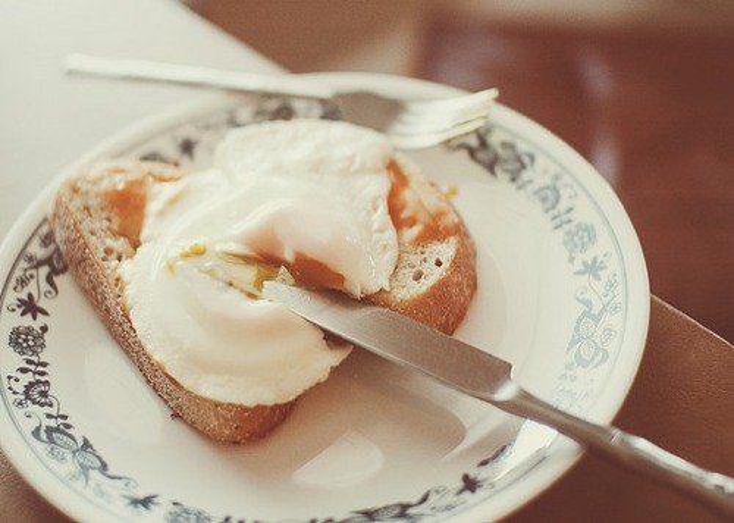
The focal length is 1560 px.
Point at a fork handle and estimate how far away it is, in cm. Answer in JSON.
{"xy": [194, 75], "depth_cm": 63.9}
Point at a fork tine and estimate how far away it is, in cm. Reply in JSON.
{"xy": [442, 112], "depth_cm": 59.4}
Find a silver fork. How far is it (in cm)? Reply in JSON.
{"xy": [347, 102], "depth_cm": 60.7}
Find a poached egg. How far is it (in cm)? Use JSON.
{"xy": [250, 246], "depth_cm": 52.4}
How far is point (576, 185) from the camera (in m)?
0.555
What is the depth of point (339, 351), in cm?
51.0
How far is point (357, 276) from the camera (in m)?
0.521
